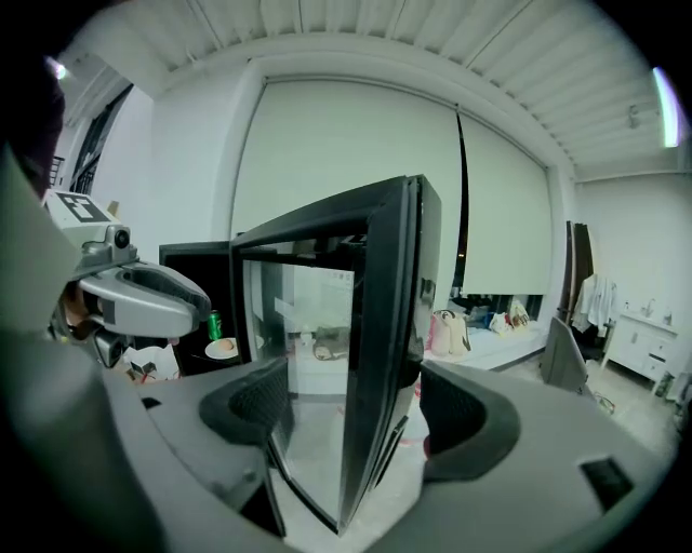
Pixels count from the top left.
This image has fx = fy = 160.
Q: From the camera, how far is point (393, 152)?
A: The camera is 1.008 m from point (393, 152).
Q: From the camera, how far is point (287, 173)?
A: The camera is 0.940 m from point (287, 173).
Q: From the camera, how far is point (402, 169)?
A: The camera is 1.039 m from point (402, 169).
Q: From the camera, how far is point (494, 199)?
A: The camera is 1.128 m from point (494, 199).
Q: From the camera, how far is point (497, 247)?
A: The camera is 1.198 m from point (497, 247).
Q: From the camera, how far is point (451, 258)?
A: The camera is 1.229 m from point (451, 258).
